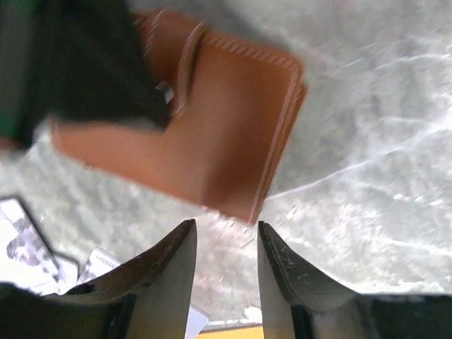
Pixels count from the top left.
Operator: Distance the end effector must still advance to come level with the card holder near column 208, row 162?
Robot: 0.9 in.
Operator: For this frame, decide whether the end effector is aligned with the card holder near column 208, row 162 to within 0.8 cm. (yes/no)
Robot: No.
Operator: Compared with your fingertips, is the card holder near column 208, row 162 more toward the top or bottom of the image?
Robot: Top.
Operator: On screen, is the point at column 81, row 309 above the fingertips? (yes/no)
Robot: No.
